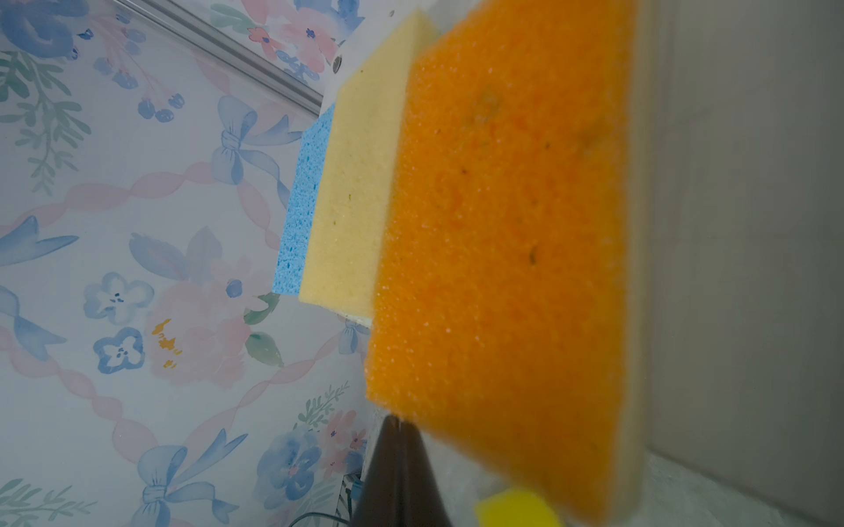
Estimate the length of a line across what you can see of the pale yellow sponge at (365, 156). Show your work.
True size ~ 12.2 cm
Edge pixels: (330, 308), (396, 29)
Size in the image = sqrt((396 - 330)**2 + (308 - 29)**2) = 287 px
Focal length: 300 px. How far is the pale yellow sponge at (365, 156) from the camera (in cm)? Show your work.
Distance from the camera = focal length * true size / size in the image = 300 * 12.2 / 287 = 12.8 cm
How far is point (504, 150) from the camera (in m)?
0.07
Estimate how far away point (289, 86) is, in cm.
55.2
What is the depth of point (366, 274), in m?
0.12
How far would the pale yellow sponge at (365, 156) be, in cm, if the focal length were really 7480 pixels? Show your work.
Distance from the camera = focal length * true size / size in the image = 7480 * 12.2 / 287 = 318.0 cm
